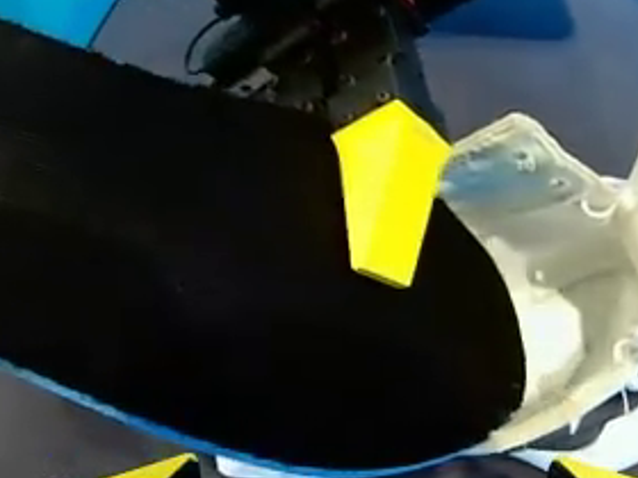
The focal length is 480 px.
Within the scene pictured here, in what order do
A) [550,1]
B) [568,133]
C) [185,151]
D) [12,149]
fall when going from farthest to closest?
[550,1]
[568,133]
[185,151]
[12,149]

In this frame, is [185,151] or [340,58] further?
[340,58]

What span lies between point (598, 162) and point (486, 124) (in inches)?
3.05

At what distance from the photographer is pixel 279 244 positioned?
0.303 ft

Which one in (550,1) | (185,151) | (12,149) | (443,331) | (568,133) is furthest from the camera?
(550,1)

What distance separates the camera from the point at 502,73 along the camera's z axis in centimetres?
31.5

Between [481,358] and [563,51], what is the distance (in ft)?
1.034

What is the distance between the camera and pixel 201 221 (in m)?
0.082

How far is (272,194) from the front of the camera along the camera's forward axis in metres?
0.096

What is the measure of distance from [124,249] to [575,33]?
1.355 feet

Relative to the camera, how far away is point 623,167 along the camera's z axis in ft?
0.877

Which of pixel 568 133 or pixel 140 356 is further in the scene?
pixel 568 133

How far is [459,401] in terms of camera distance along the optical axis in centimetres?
11.3

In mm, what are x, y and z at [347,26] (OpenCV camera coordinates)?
(7, -64, 135)

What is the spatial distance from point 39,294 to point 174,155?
0.117 feet

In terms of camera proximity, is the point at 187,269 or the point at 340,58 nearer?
the point at 187,269

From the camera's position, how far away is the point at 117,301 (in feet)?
0.218

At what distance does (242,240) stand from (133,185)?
0.88 inches

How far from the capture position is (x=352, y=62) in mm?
125

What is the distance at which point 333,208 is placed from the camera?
10.7 centimetres

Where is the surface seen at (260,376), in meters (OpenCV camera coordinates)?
(-0.010, 0.023, 0.078)

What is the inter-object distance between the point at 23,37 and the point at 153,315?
2.25 inches

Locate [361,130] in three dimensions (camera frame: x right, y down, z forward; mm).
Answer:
(10, -26, 112)
